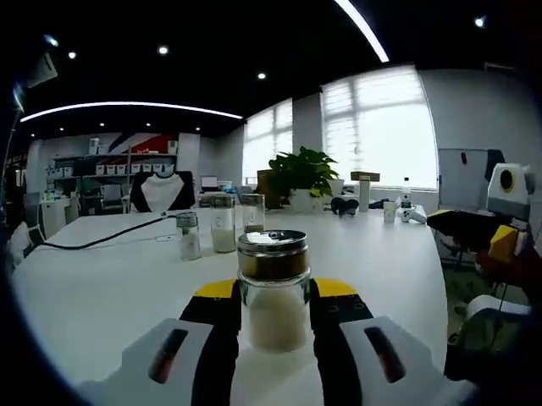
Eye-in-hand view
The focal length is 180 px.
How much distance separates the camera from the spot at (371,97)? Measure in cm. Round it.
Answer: 198 cm
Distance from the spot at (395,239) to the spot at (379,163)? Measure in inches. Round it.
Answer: 79 in
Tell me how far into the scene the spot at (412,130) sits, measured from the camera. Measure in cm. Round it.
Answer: 163 cm
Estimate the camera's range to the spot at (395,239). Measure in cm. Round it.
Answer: 42 cm
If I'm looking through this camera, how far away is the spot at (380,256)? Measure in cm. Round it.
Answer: 32 cm
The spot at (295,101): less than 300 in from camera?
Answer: yes
